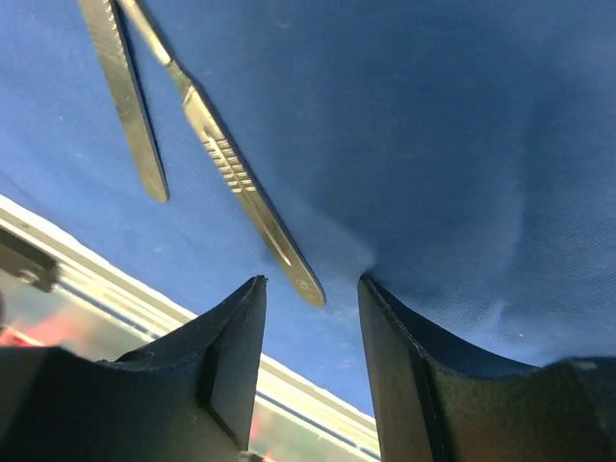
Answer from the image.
nearer to lens (pixel column 133, row 148 / pixel column 475, row 49) - pixel column 475, row 49
pixel column 271, row 280 farther than pixel column 283, row 69 by - 8.3 cm
farther-by pixel column 56, row 263 vs pixel column 427, row 161 - 17.8 cm
pixel column 488, row 272 depth - 11.1 cm
est. distance pixel column 427, row 161 to pixel column 271, row 280 - 9.8 cm
d(pixel column 283, row 69, pixel column 133, row 148) - 7.0 cm
